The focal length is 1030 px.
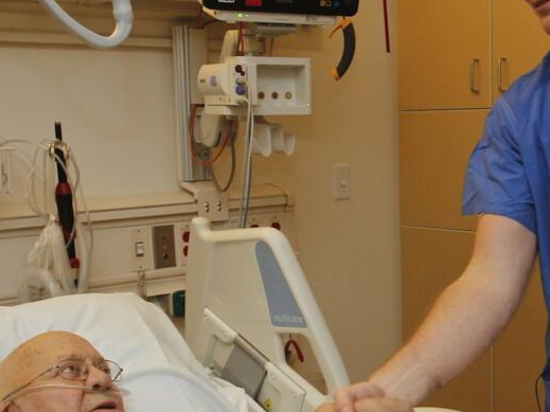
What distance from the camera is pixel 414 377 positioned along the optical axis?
1.58m

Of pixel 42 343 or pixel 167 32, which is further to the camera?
pixel 167 32

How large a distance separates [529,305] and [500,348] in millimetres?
203

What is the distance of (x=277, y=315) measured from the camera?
200 cm

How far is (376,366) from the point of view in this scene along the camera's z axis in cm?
342

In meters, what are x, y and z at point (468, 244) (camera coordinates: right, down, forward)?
(0.62, 0.12, 3.23)

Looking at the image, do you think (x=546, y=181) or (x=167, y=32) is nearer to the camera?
(x=546, y=181)

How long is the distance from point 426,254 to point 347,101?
57cm

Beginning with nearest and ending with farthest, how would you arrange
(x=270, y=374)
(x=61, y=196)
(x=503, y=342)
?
(x=270, y=374)
(x=61, y=196)
(x=503, y=342)

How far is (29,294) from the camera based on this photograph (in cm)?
245

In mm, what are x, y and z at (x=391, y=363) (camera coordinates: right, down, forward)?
(183, 248, 1591)

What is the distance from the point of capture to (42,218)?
2511 mm

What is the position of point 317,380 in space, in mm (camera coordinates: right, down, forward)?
(117, 484, 2818)

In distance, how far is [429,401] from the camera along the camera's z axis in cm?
340

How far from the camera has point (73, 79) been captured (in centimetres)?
268

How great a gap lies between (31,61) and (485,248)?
1.35m

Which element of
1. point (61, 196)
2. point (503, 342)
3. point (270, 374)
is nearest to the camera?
point (270, 374)

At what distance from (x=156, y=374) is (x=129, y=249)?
2.47ft

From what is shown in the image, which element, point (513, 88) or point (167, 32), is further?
point (167, 32)

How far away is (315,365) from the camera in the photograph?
9.74 ft

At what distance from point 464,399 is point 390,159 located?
2.75 ft

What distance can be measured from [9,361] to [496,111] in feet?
3.14

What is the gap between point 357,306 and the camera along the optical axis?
3.38 meters
